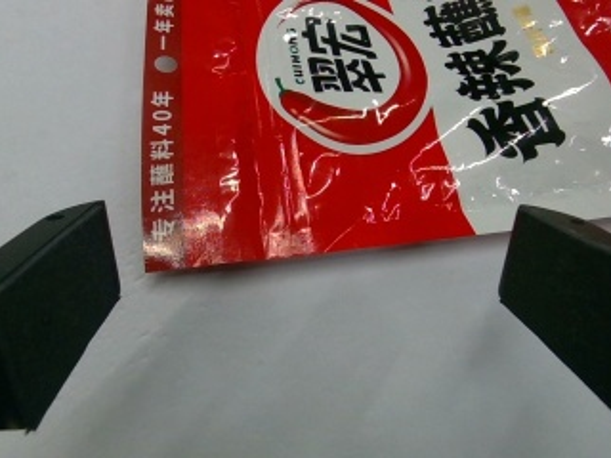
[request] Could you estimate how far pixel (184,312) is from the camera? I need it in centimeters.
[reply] 12.3 cm
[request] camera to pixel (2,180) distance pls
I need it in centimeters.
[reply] 14.3 cm
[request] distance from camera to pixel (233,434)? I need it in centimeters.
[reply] 10.8 cm
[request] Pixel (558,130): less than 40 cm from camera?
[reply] yes
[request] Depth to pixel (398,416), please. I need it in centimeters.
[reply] 11.2 cm
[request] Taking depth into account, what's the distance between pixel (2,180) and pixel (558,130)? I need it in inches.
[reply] 7.7 in
